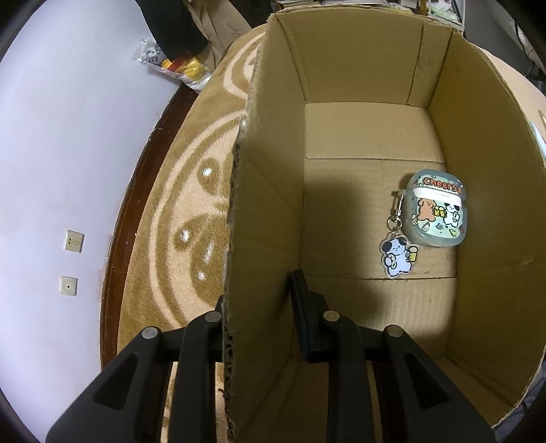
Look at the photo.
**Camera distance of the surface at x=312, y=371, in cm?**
13.3cm

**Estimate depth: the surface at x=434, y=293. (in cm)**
11.9cm

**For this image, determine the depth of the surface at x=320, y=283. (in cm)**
15.0cm

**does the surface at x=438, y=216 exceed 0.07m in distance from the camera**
yes

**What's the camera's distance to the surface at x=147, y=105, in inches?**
31.4in

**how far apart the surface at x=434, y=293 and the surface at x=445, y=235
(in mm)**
55mm

